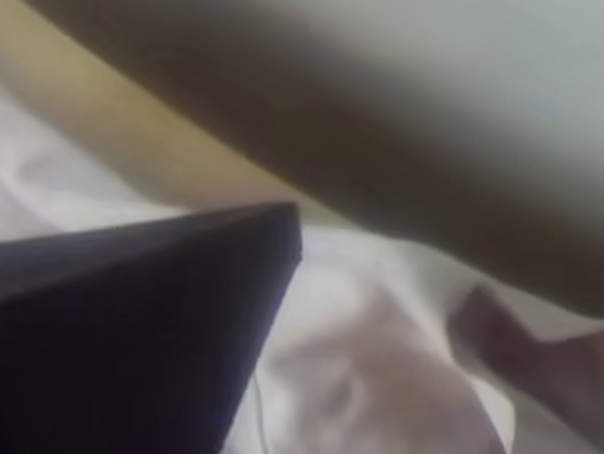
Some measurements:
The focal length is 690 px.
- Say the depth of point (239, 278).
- I'd say 101 millimetres.
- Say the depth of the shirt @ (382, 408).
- I'd say 220 millimetres.
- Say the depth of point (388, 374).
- I'd say 224 millimetres.
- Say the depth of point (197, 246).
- I'd say 89 millimetres.
